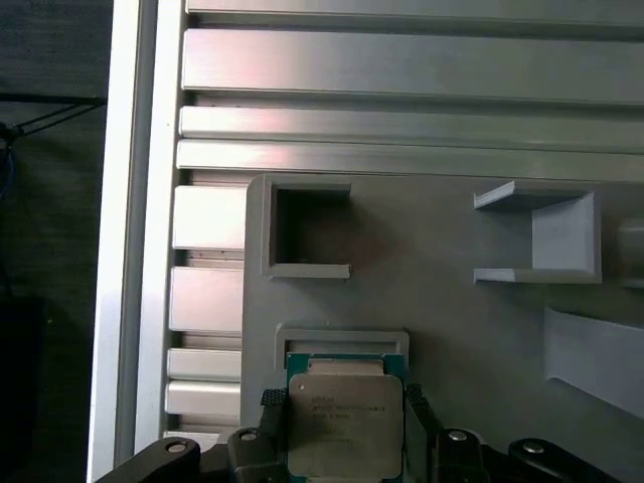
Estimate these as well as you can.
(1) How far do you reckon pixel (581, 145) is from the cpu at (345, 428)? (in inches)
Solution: 6.8
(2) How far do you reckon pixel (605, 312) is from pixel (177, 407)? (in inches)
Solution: 8.2
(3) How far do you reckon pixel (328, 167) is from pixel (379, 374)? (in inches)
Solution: 3.9
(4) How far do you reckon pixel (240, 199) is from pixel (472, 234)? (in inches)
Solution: 4.4
